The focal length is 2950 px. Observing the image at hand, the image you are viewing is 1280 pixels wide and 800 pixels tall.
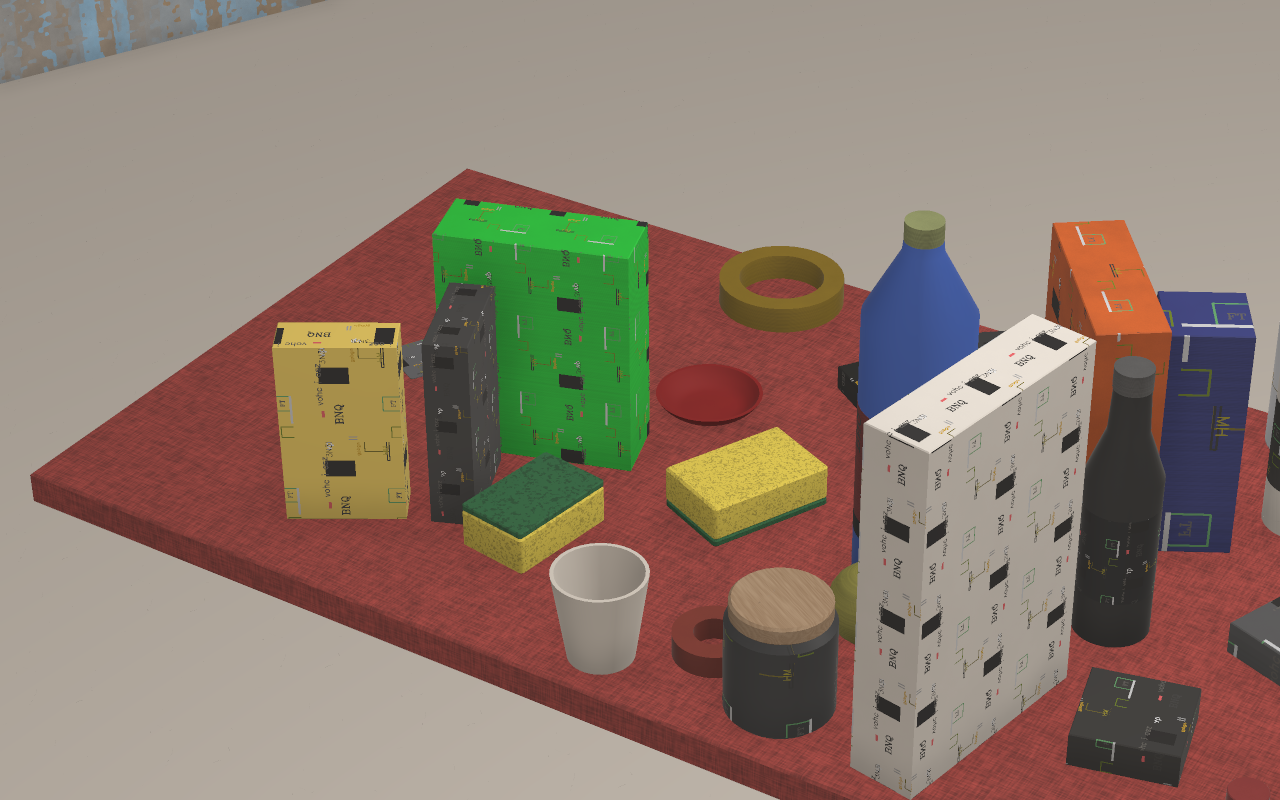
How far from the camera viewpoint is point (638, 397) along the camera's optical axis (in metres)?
2.421

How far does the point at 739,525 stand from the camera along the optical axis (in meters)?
2.343

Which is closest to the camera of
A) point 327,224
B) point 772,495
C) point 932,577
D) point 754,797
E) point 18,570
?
point 932,577

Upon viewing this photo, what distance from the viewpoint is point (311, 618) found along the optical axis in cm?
370.4

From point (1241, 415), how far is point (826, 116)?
2.630 m

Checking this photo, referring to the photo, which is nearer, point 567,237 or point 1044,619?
point 1044,619

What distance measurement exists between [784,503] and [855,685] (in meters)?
0.315

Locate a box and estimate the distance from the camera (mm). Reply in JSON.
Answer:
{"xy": [342, 420], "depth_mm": 2324}

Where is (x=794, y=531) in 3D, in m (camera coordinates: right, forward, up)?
(0.123, 2.357, -0.105)

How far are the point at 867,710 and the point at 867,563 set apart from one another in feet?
0.409

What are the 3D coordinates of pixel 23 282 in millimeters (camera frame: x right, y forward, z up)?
(-920, 4408, 175)

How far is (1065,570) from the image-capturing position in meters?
2.130

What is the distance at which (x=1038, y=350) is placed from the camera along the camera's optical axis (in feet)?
6.647

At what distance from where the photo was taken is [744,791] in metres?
3.418

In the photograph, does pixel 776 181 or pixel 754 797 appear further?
pixel 776 181

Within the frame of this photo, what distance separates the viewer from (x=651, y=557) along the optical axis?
7.641 feet

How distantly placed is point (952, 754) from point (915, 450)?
0.283 meters

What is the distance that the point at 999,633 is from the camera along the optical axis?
82.24 inches
